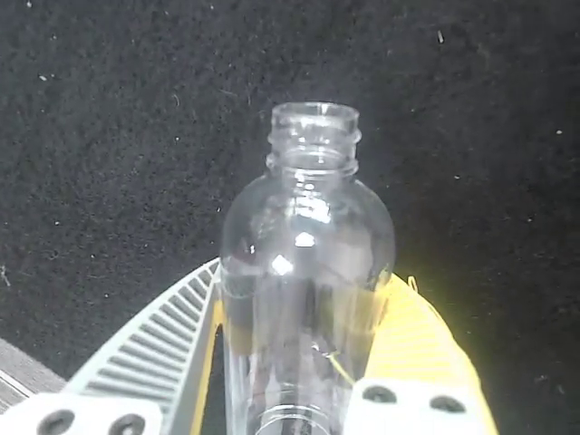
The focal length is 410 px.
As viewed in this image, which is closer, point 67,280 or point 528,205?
point 528,205

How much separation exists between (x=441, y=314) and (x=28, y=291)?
0.519 feet

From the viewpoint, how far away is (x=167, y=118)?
0.14 meters

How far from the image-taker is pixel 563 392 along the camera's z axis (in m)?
0.14

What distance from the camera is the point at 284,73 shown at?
0.13m

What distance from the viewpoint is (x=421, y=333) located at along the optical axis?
0.10 m

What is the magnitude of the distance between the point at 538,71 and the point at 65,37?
0.14m

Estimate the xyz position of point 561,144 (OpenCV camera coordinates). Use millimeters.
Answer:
(82, -19, 119)

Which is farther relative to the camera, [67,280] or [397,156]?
[67,280]

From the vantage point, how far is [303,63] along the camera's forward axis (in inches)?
4.92

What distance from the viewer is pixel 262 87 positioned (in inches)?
5.07

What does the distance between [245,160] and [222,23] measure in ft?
0.14

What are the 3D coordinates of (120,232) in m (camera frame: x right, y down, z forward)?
(-0.058, 0.008, 0.151)

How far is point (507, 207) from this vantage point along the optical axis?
0.13 meters

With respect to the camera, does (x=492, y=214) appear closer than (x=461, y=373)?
No

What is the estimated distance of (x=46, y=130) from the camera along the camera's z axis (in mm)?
144
